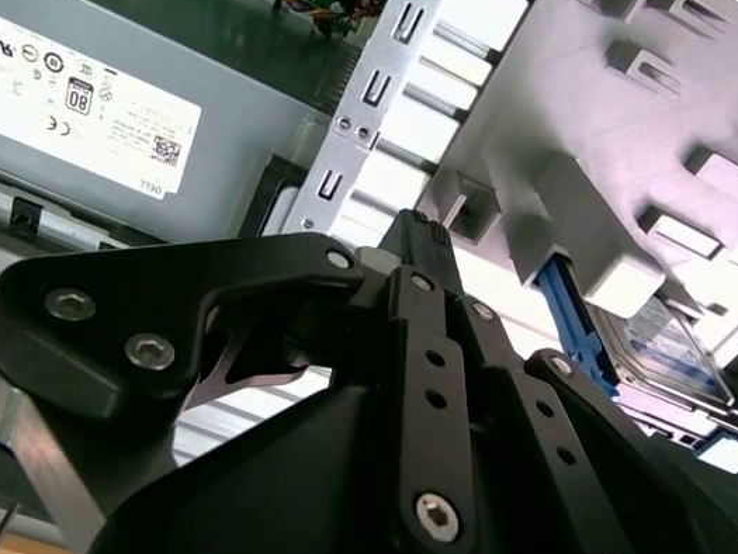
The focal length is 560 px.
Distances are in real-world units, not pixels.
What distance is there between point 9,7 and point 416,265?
0.547 feet

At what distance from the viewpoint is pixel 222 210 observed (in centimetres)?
22.1

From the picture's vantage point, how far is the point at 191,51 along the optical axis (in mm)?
191

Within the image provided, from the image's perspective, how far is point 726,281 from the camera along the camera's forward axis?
41.0cm

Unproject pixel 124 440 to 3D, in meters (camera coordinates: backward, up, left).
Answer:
(-0.074, -0.022, 0.032)

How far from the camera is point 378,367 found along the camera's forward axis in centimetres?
10.1

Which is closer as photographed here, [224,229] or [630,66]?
[224,229]

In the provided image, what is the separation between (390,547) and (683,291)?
1.314 feet

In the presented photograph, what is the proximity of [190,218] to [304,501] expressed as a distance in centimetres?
17.6

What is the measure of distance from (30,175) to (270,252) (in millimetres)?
161

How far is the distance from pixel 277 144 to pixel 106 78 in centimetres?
6.4

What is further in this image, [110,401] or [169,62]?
[169,62]

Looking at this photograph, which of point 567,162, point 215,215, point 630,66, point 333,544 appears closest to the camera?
point 333,544

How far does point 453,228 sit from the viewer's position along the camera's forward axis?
1.155 ft

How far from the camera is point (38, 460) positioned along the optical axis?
0.243 feet

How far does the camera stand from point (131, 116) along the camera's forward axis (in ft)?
0.67

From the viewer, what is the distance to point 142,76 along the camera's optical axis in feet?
0.64

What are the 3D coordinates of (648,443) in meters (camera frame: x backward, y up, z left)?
(-0.104, -0.032, -0.053)

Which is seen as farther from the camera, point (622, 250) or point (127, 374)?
point (622, 250)

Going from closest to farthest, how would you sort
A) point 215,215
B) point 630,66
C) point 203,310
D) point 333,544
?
point 333,544, point 203,310, point 215,215, point 630,66

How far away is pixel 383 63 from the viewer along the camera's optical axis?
17.6cm

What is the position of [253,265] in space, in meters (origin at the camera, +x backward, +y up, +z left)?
(-0.102, 0.002, 0.021)
